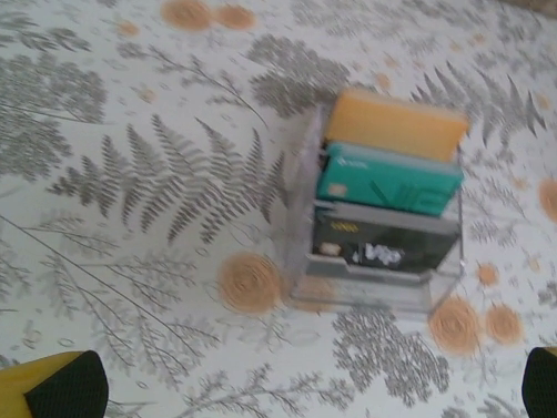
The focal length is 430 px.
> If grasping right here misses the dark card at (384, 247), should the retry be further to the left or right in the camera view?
right
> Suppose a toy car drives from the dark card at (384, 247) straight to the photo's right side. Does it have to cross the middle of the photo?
no
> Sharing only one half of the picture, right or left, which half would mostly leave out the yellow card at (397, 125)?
left
